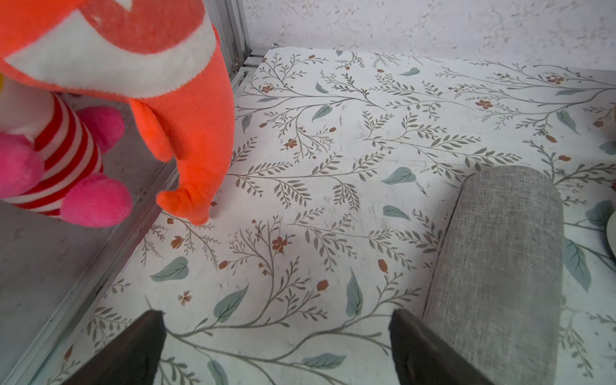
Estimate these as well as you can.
the spot at [389, 314] or the spot at [491, 336] farther away = spot at [389, 314]
farther from camera (the spot at [270, 291] vs the spot at [525, 139]) = spot at [525, 139]
the spot at [538, 228] depth (inches) = 6.7
the spot at [404, 322] / the spot at [538, 228] distance (inches) = 5.3
the spot at [267, 368] → the spot at [270, 291] length (inches) = 1.9
